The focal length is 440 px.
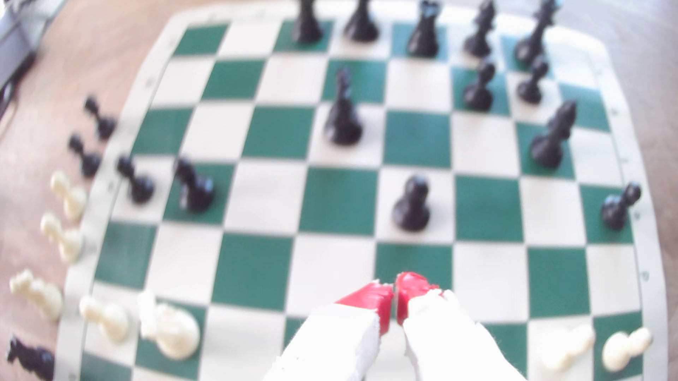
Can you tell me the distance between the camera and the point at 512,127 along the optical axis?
10.04 inches

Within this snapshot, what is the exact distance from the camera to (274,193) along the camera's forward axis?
0.765 feet

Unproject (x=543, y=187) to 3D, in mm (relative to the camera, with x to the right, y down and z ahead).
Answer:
(107, -7, 231)

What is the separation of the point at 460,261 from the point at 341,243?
0.197 ft

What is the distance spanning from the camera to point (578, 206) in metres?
0.224

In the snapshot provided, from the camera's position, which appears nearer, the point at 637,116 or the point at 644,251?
the point at 644,251

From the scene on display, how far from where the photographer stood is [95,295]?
0.200 m

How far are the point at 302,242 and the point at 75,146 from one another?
167mm

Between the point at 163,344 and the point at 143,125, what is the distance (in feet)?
0.538

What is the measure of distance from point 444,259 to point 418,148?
0.228 feet

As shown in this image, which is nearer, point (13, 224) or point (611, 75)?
point (13, 224)

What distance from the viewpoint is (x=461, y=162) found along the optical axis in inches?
9.51

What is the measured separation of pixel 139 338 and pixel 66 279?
7.1cm

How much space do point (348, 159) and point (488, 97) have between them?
9.9 cm

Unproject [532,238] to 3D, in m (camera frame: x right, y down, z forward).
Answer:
(0.094, 0.021, 0.215)

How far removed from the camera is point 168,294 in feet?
0.664

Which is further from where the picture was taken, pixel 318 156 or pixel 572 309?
pixel 318 156

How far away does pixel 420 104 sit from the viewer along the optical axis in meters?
0.264

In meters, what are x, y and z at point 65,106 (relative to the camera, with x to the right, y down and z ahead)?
(-0.251, -0.081, 0.284)

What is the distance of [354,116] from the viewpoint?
24.1 centimetres

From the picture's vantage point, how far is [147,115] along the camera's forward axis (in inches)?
10.53
